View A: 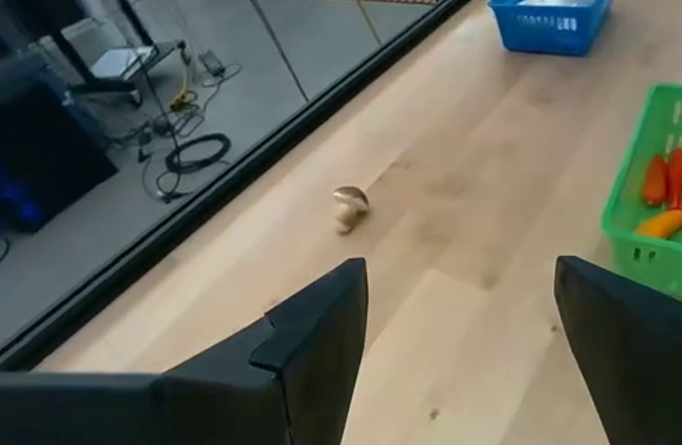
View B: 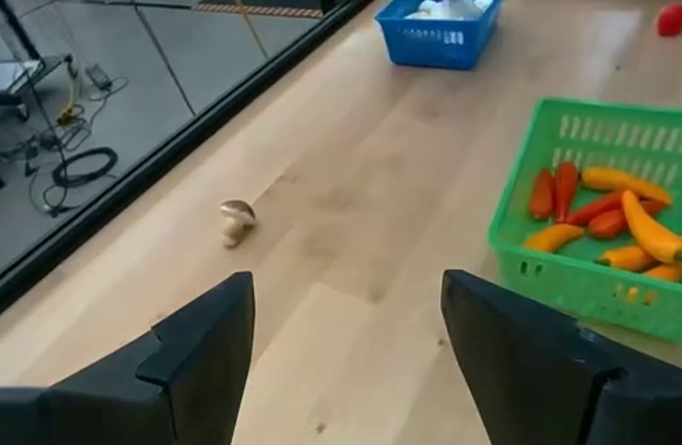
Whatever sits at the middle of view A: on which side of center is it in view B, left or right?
Left
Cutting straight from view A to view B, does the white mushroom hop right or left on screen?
Left
